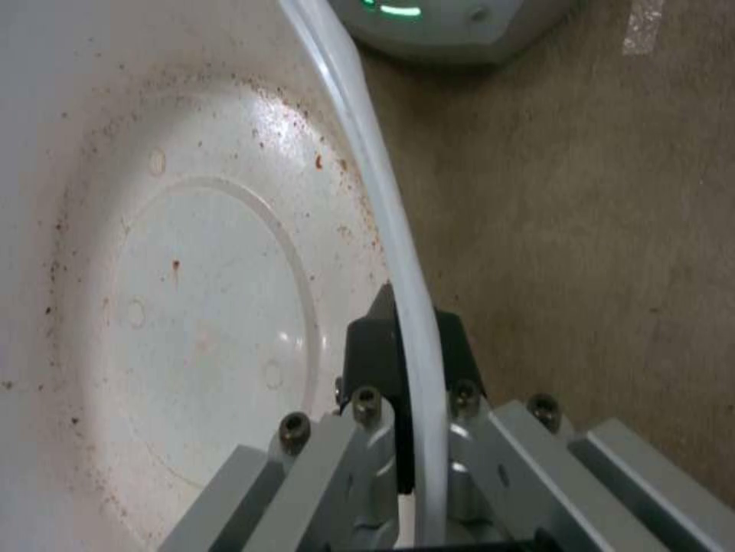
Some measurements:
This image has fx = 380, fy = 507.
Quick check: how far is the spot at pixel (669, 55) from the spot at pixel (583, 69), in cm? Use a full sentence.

The estimated distance from the spot at pixel (583, 69) to the spot at pixel (669, 55) is 11.9 cm.

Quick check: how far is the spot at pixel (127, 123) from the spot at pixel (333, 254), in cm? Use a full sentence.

The estimated distance from the spot at pixel (333, 254) to the spot at pixel (127, 123) is 10.6 cm.

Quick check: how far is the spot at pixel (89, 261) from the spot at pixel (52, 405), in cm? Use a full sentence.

The estimated distance from the spot at pixel (52, 405) to the spot at pixel (89, 261) is 5.2 cm.

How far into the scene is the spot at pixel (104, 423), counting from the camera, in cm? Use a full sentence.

The z-distance from the camera to the spot at pixel (104, 423) is 18.1 cm.

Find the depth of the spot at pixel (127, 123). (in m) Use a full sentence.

From the lens, the spot at pixel (127, 123) is about 0.170 m away.

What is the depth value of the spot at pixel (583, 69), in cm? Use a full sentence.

From the viewpoint of this photo, the spot at pixel (583, 69) is 61.4 cm away.

